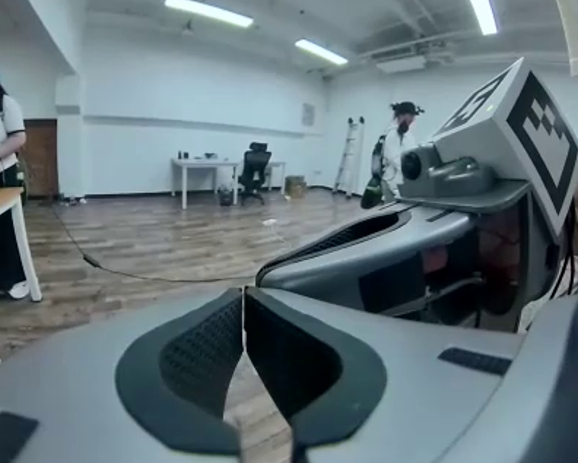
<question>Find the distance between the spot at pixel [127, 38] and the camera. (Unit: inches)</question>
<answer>85.9 inches</answer>
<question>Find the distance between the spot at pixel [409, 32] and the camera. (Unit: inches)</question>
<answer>118.5 inches</answer>
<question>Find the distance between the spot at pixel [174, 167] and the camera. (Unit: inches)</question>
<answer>147.0 inches</answer>
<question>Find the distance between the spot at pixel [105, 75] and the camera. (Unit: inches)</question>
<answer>88.5 inches</answer>
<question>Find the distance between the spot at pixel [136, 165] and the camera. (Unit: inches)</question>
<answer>128.7 inches</answer>
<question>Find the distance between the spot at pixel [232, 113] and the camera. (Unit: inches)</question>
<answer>158.4 inches</answer>
